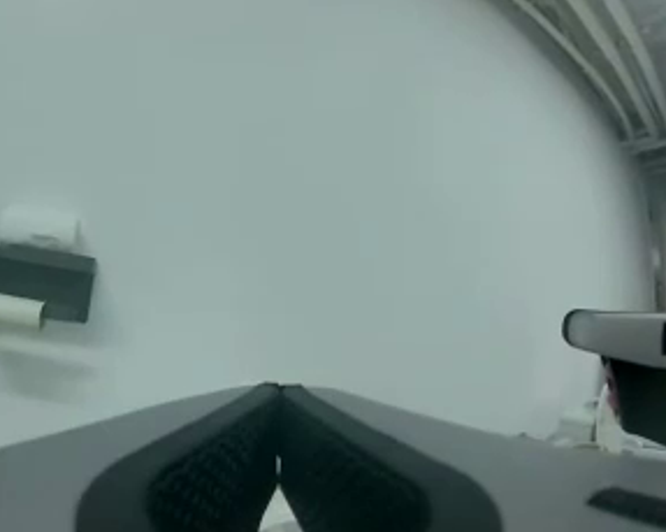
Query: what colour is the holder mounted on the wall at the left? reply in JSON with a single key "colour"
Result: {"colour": "dark grey"}
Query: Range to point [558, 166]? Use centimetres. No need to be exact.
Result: 151
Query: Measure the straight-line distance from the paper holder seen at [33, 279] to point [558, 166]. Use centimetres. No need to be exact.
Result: 192
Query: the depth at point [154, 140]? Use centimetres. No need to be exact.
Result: 51
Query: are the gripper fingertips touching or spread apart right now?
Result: The fingertips are touching, or very nearly so.
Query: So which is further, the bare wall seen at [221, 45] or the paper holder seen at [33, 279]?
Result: bare wall
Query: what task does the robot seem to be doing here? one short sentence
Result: It's not clear from this frame, as the gripper is just facing a mostly blank wall and isn't visibly holding anything.
